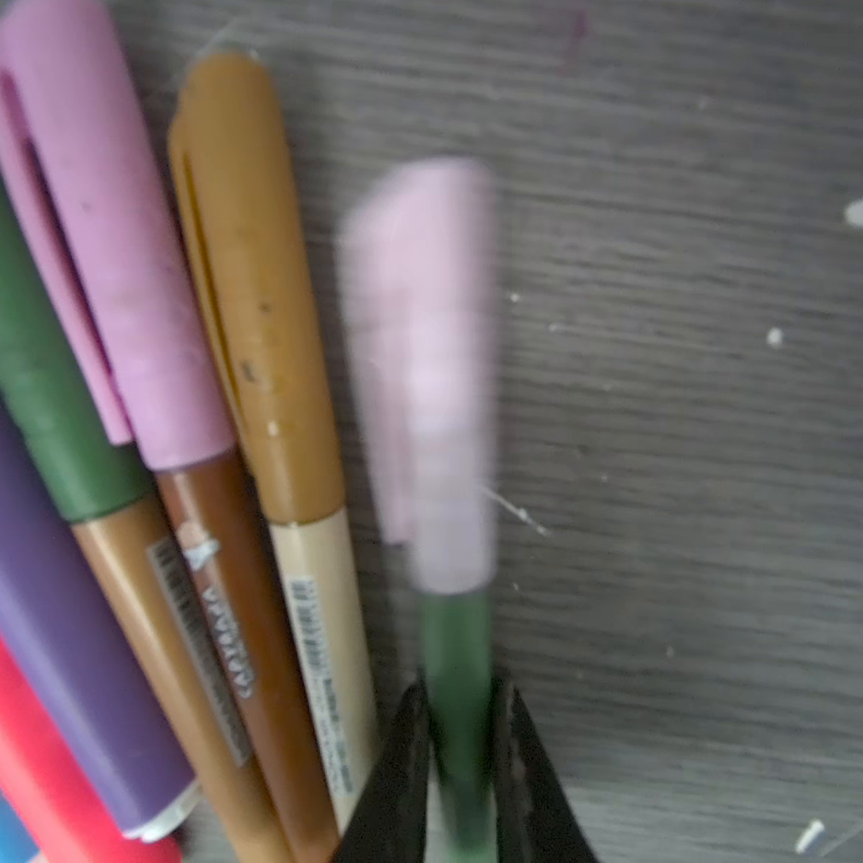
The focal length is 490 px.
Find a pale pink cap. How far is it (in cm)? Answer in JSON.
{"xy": [415, 241], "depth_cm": 7.2}
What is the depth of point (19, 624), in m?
0.08
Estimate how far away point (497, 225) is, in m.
0.07
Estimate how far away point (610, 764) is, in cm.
10.0
